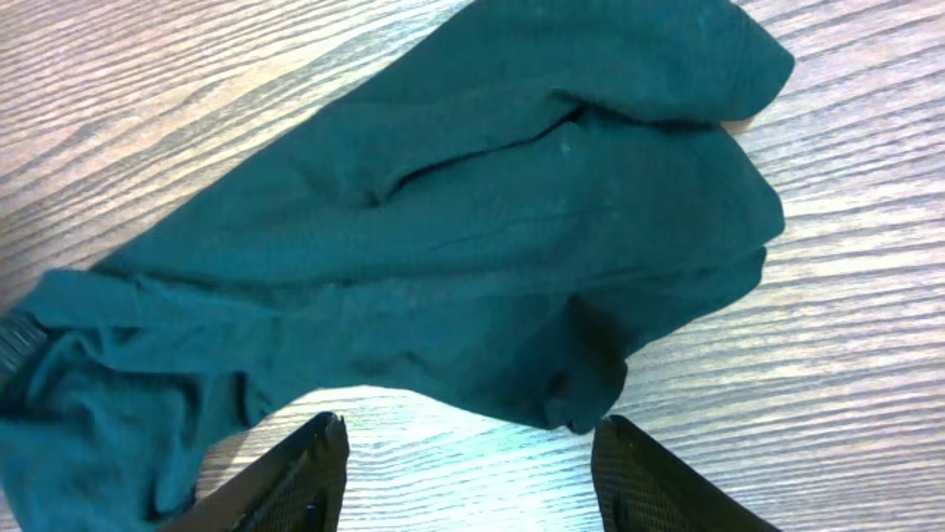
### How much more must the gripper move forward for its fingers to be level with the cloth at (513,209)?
4.6 inches

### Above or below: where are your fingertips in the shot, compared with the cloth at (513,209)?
below

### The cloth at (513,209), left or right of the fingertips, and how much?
right: 0.7 inches

